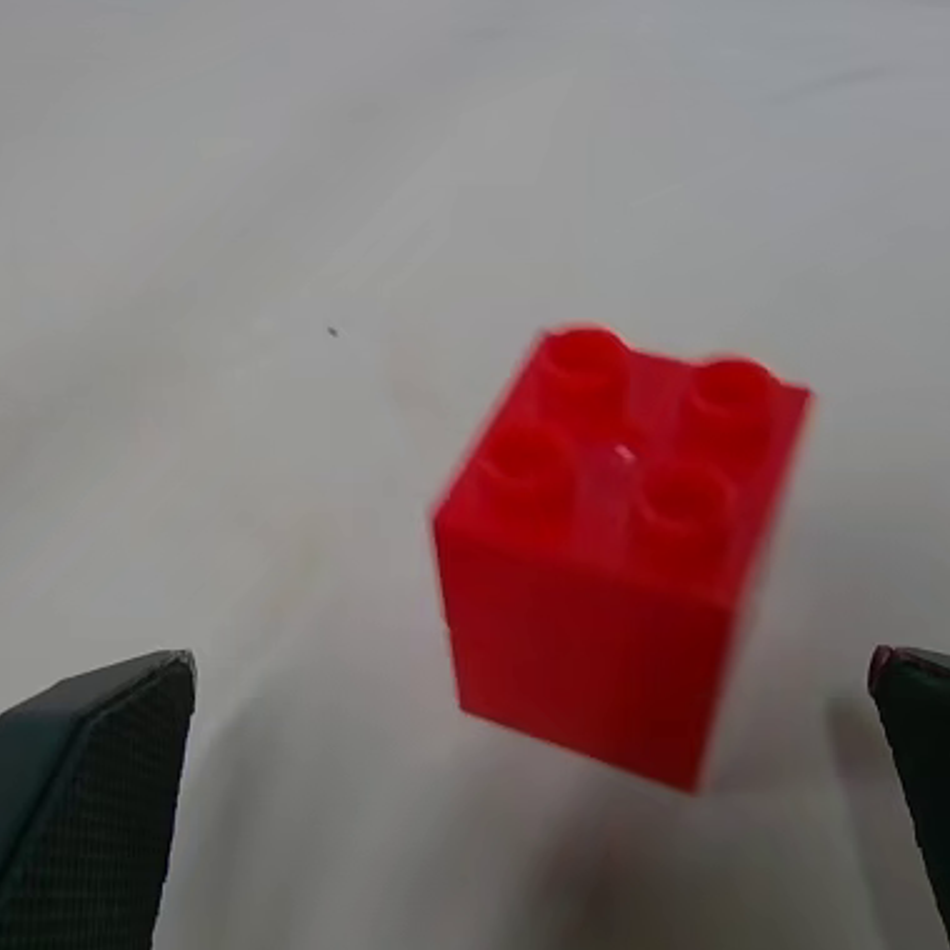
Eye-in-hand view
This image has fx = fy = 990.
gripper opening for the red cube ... 30 mm.
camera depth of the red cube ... 89 mm.
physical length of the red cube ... 44 mm.
